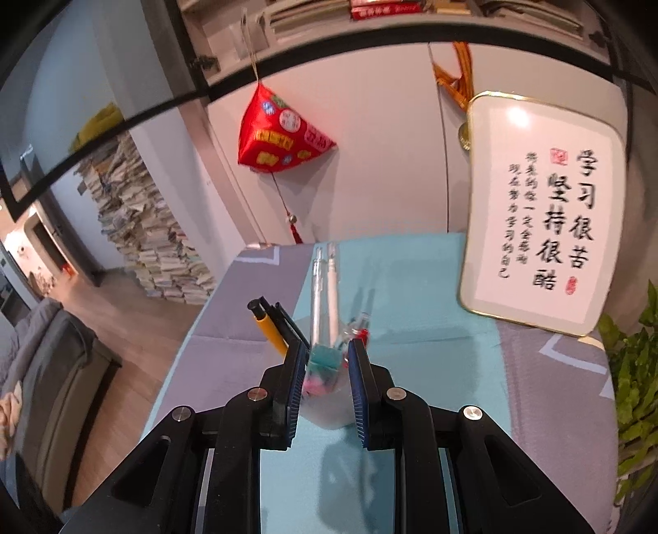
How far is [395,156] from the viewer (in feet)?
1.543

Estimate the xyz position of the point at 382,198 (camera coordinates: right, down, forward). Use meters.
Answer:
(0.127, -0.189, 0.554)

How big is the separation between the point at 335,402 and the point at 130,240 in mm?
1411

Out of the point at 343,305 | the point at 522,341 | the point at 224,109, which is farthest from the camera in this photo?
the point at 224,109

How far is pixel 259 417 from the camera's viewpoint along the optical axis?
6.8cm

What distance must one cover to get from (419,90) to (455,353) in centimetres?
45.0

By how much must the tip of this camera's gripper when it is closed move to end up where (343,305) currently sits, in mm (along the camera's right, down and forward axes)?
(19, -5, 189)

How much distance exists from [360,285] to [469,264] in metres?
0.145

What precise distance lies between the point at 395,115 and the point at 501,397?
48.8cm

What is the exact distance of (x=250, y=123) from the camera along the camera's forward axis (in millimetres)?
384

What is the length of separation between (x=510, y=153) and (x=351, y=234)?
49.3 centimetres

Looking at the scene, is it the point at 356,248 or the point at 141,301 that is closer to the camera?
the point at 356,248

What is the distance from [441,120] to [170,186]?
0.698 metres

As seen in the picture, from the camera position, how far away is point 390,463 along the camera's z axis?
17.4cm

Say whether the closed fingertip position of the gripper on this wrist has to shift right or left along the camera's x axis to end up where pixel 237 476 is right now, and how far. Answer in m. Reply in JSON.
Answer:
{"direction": "left", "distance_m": 0.021}

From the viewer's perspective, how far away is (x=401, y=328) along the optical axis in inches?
10.69

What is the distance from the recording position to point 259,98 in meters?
0.388

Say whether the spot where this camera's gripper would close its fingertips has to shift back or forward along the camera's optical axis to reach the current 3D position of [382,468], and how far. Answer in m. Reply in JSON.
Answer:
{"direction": "forward", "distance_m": 0.044}

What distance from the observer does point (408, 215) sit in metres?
0.568

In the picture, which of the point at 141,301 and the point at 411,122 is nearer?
the point at 411,122

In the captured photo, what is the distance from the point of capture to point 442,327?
0.256 m

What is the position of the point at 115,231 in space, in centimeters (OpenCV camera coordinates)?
(-114.8, -26.9, 99.7)

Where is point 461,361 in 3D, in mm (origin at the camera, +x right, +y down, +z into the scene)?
(136, 82, 222)

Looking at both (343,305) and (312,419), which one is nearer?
(312,419)

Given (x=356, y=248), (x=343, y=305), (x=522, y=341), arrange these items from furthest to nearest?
(x=356, y=248)
(x=343, y=305)
(x=522, y=341)

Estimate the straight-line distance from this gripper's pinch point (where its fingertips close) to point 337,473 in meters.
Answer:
0.146

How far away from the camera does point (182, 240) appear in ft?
2.954
